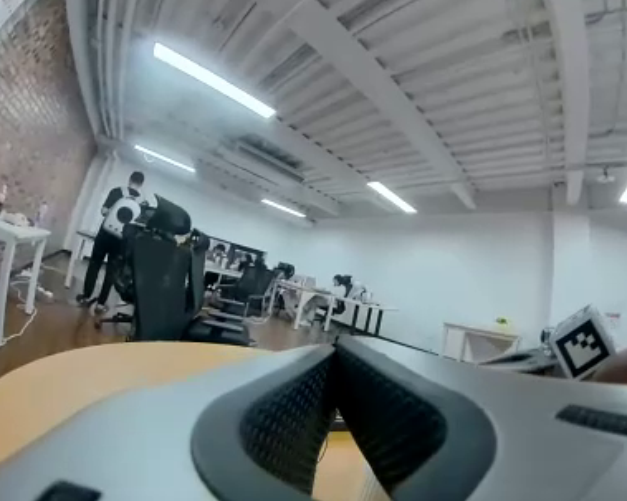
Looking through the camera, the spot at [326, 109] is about 2.68 m away.
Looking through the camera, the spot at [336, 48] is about 1.53 m away.
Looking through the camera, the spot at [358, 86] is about 1.79 m away.
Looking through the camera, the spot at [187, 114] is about 3.36 m away.
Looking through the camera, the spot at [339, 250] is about 5.40 m away.
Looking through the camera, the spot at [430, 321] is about 3.92 m away.
